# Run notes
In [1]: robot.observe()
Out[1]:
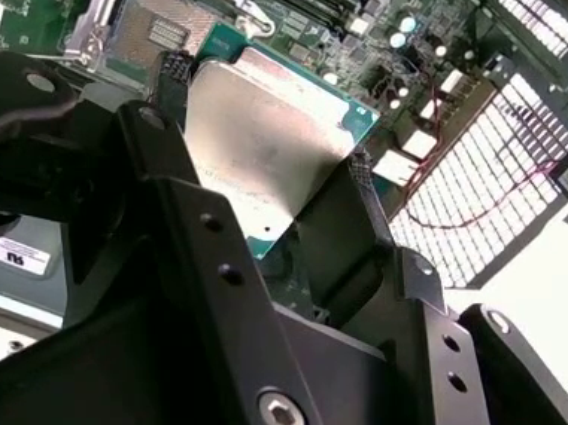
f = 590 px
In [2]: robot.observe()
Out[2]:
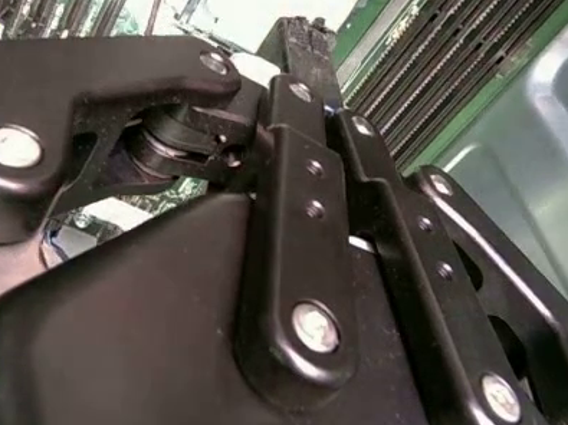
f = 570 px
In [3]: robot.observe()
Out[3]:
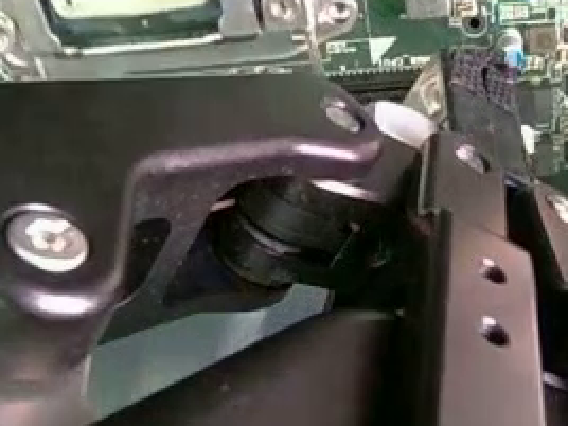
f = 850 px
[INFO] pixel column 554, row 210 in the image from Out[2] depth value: 17.6 cm
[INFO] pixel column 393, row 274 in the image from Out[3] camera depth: 11.3 cm
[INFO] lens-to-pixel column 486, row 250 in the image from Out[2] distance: 11.8 cm
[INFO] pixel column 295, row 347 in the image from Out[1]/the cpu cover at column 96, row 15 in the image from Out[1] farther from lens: the cpu cover at column 96, row 15 in the image from Out[1]
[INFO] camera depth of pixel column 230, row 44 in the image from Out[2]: 19.0 cm
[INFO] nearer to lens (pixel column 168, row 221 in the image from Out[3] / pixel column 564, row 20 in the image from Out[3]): pixel column 168, row 221 in the image from Out[3]
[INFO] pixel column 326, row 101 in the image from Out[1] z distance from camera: 15.8 cm
